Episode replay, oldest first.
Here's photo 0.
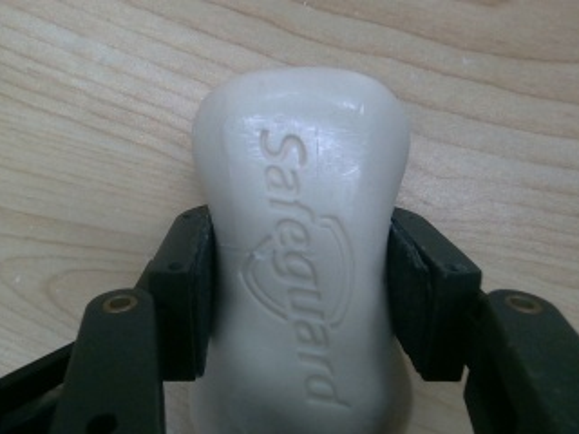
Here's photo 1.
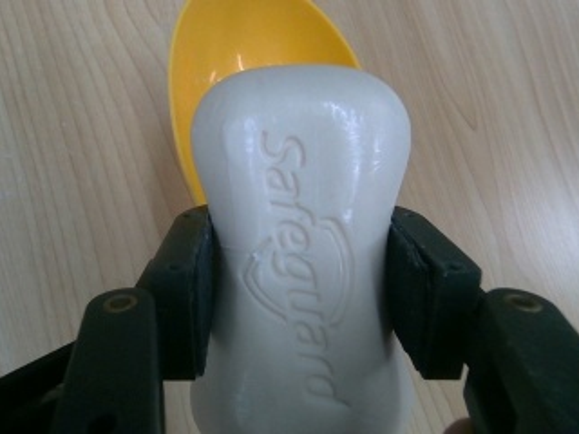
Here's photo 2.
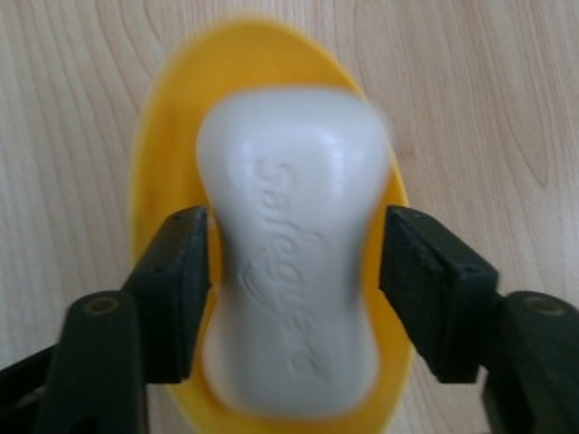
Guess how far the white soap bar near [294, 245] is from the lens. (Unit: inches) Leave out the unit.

3.2

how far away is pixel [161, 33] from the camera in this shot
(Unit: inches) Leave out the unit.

6.2

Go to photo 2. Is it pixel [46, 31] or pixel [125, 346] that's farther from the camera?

pixel [46, 31]

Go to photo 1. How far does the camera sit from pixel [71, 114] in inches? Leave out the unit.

6.9

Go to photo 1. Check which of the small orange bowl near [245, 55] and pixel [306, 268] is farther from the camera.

small orange bowl near [245, 55]

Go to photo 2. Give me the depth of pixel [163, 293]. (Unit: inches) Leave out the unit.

2.7

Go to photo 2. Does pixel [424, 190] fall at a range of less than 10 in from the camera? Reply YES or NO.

YES.

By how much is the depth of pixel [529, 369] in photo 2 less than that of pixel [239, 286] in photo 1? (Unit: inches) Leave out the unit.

1.0

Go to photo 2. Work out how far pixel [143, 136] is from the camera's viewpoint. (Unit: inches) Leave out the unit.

6.0

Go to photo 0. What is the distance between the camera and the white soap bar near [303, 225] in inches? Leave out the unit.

3.1

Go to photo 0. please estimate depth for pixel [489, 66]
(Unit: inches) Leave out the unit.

4.6

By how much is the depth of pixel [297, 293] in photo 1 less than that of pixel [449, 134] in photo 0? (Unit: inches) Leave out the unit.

1.3

